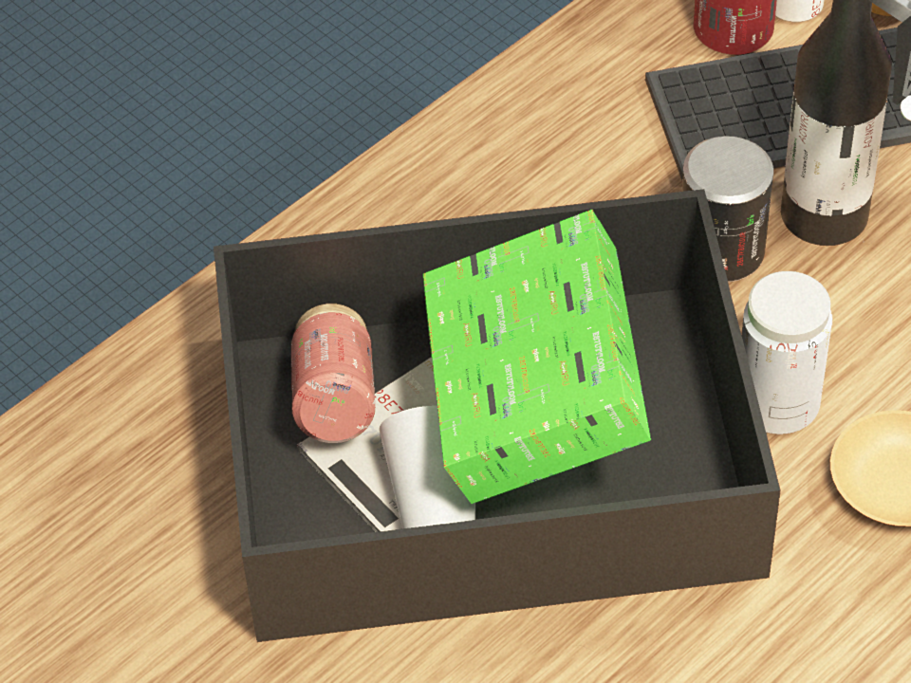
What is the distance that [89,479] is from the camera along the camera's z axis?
2.056 metres

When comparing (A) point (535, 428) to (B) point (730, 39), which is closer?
(A) point (535, 428)

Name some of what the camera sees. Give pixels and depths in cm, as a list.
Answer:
- jar (788, 347): 197.1 cm
- box (533, 358): 191.9 cm

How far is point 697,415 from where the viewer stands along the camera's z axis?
2075mm

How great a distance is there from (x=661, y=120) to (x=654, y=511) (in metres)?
0.501

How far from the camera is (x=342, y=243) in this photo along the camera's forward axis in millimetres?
2053

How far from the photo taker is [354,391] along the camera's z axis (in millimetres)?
1990

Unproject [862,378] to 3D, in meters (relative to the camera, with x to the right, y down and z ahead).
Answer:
(0.334, 0.031, 2.096)

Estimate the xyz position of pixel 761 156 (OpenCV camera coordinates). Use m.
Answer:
(0.252, -0.153, 2.103)

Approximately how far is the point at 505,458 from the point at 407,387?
0.706 ft

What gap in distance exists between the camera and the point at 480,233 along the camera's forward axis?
206.6cm

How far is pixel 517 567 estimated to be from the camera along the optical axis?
1922mm

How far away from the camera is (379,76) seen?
347.4 centimetres

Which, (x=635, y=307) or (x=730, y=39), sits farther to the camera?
(x=730, y=39)

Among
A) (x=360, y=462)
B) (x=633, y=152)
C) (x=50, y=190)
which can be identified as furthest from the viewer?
(x=50, y=190)

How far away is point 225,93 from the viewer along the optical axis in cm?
346.3

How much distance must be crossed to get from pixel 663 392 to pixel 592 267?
0.600ft

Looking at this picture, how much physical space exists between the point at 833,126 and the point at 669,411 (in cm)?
26.7
